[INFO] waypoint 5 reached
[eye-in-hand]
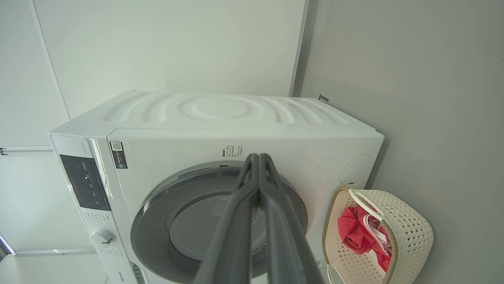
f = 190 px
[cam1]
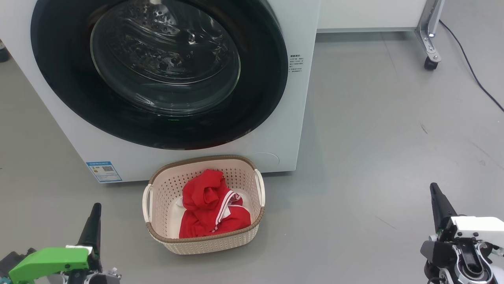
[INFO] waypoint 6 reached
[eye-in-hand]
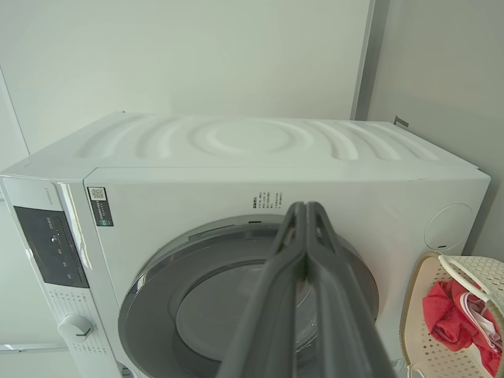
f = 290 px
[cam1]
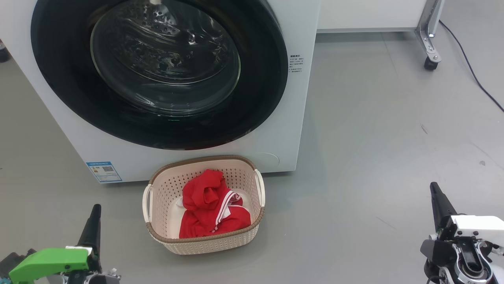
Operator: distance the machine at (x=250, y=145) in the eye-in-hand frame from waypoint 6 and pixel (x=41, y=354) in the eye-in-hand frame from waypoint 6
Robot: 53.7 inches
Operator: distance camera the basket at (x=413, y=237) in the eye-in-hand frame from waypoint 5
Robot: 15.6 inches
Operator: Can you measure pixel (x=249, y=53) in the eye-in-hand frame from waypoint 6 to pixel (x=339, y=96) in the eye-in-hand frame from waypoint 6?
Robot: 13.5 inches
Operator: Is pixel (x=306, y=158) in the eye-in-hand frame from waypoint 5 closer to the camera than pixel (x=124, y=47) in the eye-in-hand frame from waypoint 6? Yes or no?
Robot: yes
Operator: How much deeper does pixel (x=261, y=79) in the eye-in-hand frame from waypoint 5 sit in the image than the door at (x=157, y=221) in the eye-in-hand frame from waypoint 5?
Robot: 20.4 inches
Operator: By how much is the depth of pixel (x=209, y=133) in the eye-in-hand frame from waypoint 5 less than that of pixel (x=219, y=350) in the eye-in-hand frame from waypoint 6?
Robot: 7.1 inches
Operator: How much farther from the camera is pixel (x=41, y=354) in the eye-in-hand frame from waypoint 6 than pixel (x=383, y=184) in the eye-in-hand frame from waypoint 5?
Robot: 27.4 inches
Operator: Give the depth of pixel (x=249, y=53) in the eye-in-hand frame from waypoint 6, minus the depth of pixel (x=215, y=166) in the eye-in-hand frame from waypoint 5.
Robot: 20.0 inches
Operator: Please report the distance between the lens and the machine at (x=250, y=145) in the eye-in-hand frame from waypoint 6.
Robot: 23.5 inches
